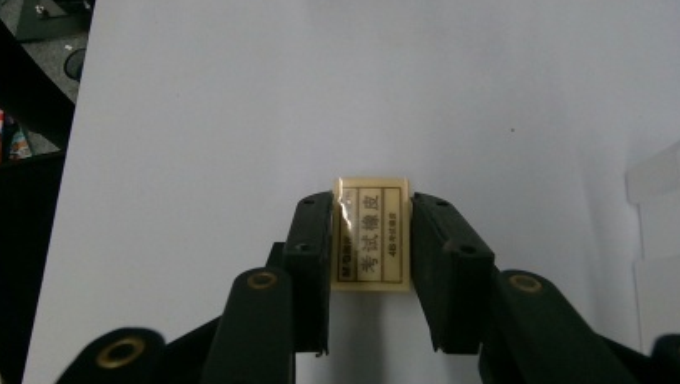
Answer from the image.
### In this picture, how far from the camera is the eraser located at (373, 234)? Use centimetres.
around 8.7 cm

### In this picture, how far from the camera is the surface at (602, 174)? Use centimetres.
around 11.5 cm

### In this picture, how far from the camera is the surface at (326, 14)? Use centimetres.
around 14.3 cm

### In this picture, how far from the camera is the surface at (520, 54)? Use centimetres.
around 13.1 cm

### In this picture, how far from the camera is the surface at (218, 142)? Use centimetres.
around 13.1 cm

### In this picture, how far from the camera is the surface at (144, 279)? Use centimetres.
around 11.9 cm

